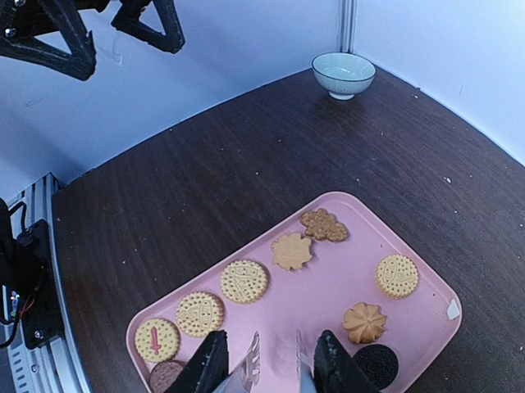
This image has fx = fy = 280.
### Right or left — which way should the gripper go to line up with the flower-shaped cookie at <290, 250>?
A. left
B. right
B. right

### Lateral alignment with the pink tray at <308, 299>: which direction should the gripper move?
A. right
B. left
A. right

